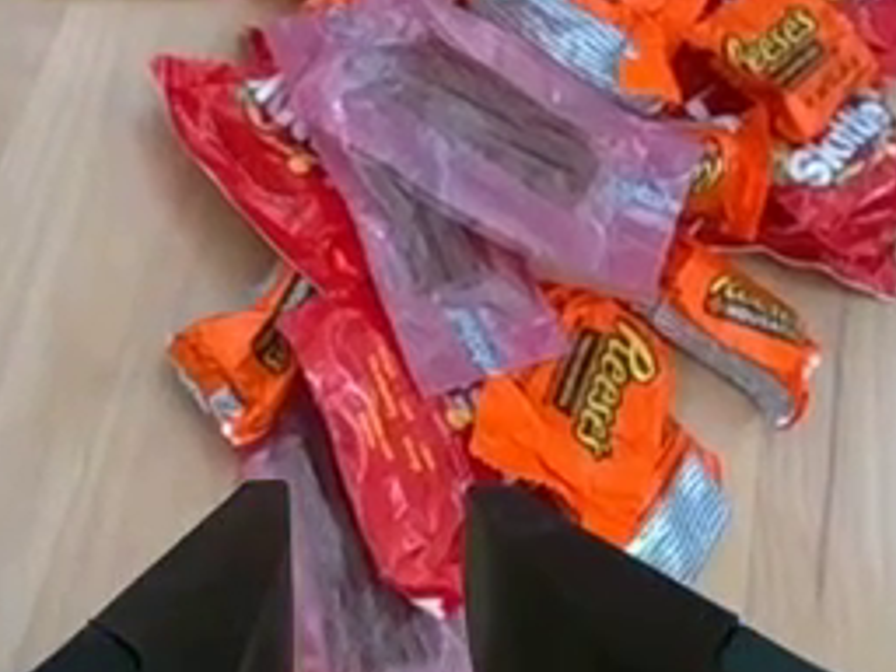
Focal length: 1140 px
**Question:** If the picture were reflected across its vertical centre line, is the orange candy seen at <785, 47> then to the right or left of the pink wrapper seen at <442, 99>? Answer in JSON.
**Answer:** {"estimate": "left"}

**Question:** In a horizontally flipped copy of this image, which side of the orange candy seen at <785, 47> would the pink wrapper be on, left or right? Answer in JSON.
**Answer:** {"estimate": "right"}

